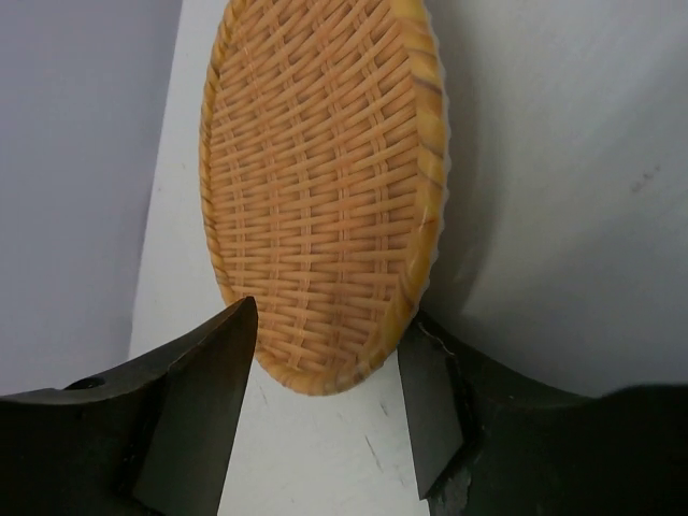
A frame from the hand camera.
camera range to the spot at (100, 360) - 713 mm
the spot at (362, 287) observed depth - 146 mm
camera-nearest of the spot at (289, 297) and the spot at (571, 381) - The spot at (571, 381)
the spot at (347, 94) range from camera - 147 mm
